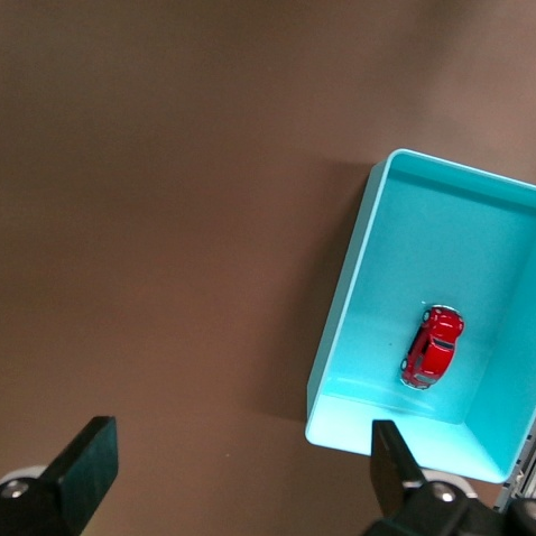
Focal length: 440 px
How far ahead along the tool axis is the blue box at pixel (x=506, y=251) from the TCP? 333mm
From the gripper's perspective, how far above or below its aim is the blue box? up 43mm
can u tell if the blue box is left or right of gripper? right
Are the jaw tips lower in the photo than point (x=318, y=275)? yes
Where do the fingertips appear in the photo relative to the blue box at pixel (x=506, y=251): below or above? below
